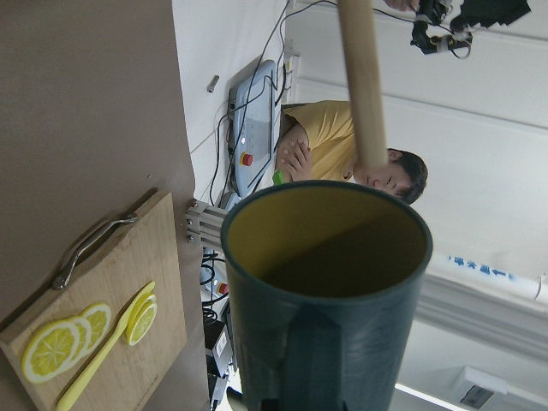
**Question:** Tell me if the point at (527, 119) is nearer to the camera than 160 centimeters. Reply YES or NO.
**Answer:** NO

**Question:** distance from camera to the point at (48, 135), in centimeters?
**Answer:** 32.4 centimeters

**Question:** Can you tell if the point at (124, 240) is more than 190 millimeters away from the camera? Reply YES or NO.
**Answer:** YES

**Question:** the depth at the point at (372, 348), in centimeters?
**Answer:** 13.1 centimeters

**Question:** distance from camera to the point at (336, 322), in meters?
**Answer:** 0.120 meters

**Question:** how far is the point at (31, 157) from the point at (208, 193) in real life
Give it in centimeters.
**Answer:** 57.6 centimeters

